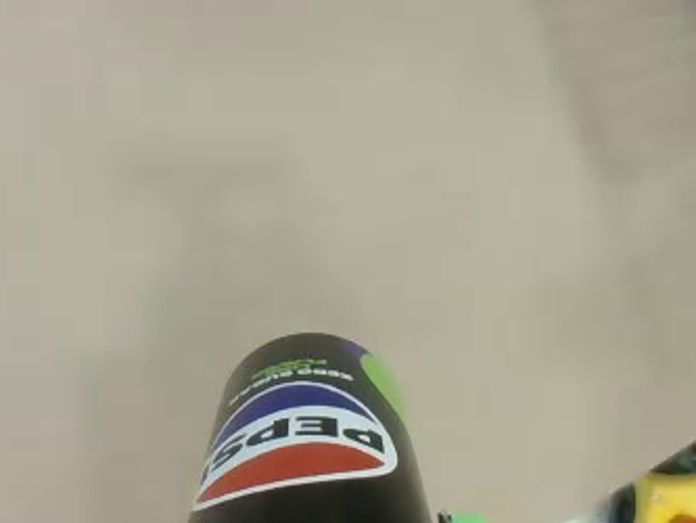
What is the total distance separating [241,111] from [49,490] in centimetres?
22.9

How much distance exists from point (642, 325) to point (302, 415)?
0.363 meters

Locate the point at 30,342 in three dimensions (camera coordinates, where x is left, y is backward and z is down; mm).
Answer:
(166, -369, 39)

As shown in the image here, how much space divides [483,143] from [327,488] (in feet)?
1.092

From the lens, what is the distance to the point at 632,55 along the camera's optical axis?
455 millimetres

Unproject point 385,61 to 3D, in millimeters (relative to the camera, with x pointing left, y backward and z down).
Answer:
(-22, -416, -113)

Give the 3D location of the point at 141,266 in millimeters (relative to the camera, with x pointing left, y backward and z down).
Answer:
(107, -384, 1)

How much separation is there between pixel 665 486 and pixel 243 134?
0.435 m

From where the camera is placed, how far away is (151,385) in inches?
15.14

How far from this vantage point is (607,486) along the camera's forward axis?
0.452 meters

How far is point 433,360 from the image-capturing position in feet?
1.385

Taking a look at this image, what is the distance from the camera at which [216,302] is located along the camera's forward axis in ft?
1.289

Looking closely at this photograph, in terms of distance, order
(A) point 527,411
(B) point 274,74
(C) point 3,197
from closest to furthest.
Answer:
(C) point 3,197
(B) point 274,74
(A) point 527,411

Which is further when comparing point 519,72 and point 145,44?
point 519,72

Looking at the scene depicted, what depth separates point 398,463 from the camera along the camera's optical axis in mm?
144

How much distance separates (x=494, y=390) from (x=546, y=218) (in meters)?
0.106

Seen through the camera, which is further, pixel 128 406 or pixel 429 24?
pixel 429 24

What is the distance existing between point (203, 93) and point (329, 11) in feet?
0.277

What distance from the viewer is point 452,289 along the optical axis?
0.424 meters

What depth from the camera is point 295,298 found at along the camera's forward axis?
1.323ft

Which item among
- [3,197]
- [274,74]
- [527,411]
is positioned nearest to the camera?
[3,197]

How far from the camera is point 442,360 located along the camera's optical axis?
423mm

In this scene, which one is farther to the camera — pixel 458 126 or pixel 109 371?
pixel 458 126
